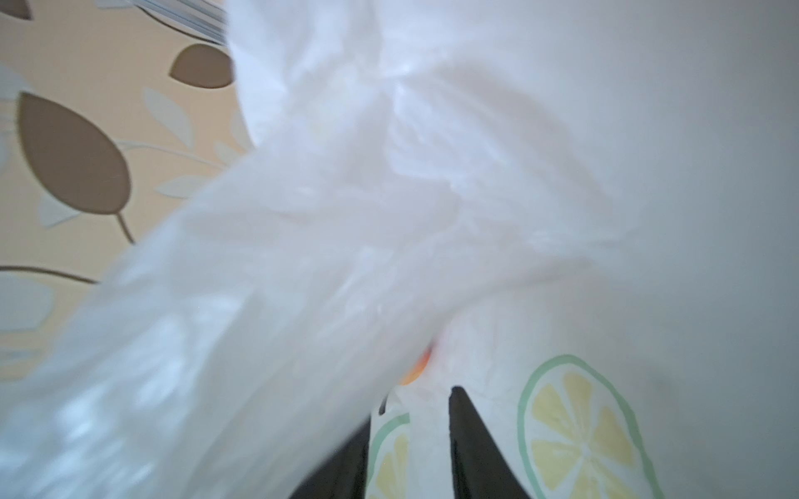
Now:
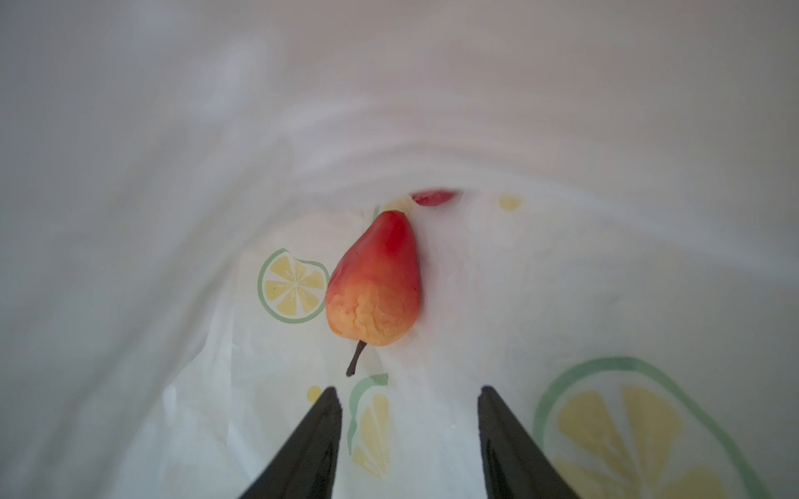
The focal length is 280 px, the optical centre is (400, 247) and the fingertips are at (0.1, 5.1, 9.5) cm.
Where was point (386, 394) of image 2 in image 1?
[407, 431]
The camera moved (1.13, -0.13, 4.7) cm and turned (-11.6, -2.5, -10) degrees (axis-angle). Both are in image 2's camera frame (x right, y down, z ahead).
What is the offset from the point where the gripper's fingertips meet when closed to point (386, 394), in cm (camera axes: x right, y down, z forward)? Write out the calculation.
In image 1: (407, 431)
Lens distortion: small, but non-square pixels can throw off triangulation
Depth ≈ 15.4 cm
Right of the camera ≈ -0.8 cm
Down from the camera ≈ 7.5 cm
Offset = (right, down, depth) - fingertips = (-0.8, 7.5, 15.4) - (0.1, 5.1, 9.5) = (-0.9, 2.4, 5.9) cm
Is that point where the fingertips would close? no
